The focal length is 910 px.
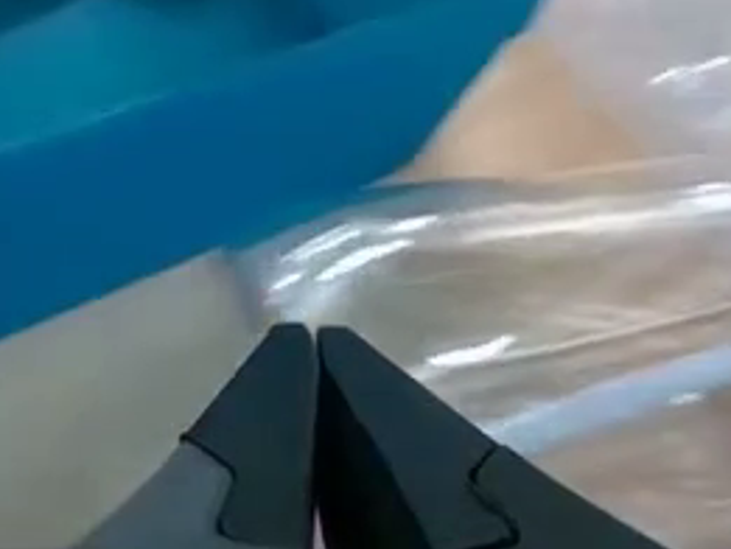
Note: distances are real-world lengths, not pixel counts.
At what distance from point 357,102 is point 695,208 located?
4.21 inches

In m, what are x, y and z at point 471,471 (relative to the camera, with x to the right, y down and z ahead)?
(0.008, 0.015, 0.073)

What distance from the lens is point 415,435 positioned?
0.08m

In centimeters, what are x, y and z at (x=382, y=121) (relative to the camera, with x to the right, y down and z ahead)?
(0.3, -3.4, 20.3)

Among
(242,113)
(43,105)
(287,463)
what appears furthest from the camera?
(43,105)

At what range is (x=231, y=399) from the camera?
8.4 cm

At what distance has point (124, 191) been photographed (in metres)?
0.16

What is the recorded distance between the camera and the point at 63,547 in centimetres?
16.6

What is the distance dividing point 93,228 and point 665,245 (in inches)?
5.71

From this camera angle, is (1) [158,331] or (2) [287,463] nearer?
(2) [287,463]

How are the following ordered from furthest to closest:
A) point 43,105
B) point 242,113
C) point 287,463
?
1. point 43,105
2. point 242,113
3. point 287,463

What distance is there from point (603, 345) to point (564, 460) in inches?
1.23

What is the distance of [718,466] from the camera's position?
0.21 meters

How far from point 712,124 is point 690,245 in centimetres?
4.1

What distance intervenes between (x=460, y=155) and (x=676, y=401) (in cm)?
8.1

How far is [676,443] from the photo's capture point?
0.702 ft

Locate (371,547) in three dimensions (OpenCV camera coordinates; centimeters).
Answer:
(0.0, 2.3, 8.0)

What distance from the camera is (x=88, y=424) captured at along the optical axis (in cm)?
17.9

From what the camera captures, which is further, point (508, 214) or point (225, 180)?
point (508, 214)

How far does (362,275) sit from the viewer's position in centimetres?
21.8

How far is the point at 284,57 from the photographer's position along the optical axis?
156 mm

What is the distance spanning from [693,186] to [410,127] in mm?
84

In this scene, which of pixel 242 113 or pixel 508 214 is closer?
pixel 242 113
